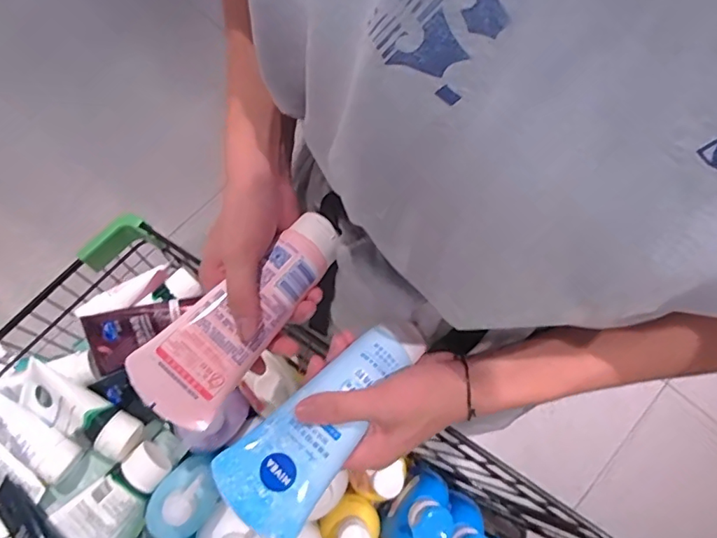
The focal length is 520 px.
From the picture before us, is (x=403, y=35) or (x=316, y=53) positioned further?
(x=316, y=53)

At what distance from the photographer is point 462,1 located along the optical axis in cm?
19.2

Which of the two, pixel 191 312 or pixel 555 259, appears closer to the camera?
pixel 555 259

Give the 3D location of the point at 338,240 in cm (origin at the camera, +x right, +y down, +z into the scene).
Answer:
(-1.5, -2.1, 38.9)

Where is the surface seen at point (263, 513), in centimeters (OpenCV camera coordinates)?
(-5.8, 14.9, 31.7)

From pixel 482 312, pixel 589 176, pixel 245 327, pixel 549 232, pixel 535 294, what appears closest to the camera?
pixel 589 176

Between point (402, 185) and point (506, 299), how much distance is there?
80mm

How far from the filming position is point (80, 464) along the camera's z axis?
0.594 metres

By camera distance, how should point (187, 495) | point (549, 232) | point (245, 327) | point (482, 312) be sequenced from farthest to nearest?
point (187, 495)
point (245, 327)
point (482, 312)
point (549, 232)

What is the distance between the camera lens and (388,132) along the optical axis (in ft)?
0.832

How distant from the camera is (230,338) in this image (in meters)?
0.355

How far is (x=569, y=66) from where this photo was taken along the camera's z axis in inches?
7.05

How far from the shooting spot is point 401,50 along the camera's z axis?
0.214 meters

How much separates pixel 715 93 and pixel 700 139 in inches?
0.67

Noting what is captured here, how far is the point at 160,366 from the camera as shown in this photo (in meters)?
0.342

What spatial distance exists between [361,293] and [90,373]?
1.267ft

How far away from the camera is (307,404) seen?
0.341m

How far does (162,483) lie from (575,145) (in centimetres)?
55.8

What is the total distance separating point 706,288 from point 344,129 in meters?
0.186

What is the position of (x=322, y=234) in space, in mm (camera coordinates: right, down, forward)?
(-27, -26, 393)

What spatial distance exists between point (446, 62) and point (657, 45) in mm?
77

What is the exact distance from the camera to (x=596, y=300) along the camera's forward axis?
0.258 m

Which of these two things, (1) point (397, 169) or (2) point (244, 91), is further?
(2) point (244, 91)
